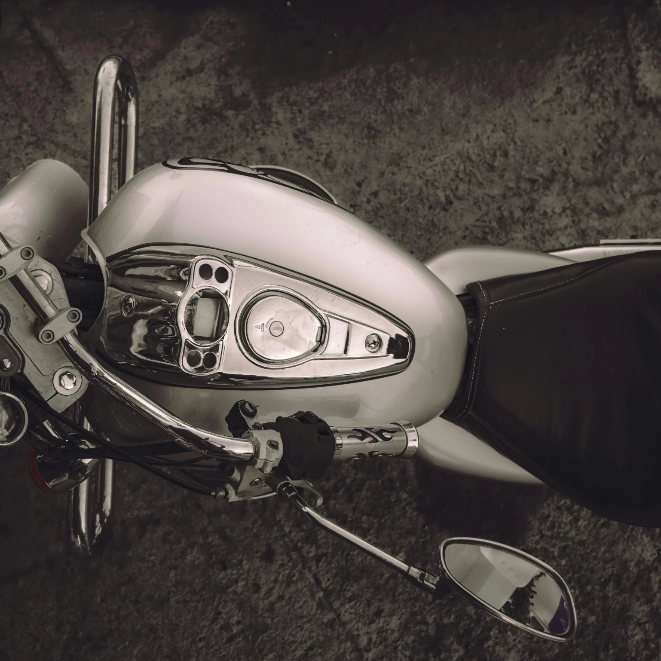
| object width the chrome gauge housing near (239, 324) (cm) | 14 |
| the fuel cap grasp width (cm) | 9 |
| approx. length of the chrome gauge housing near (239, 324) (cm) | 33 |
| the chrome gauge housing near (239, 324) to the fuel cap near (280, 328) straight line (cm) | 4 |
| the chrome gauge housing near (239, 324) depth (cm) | 75 |
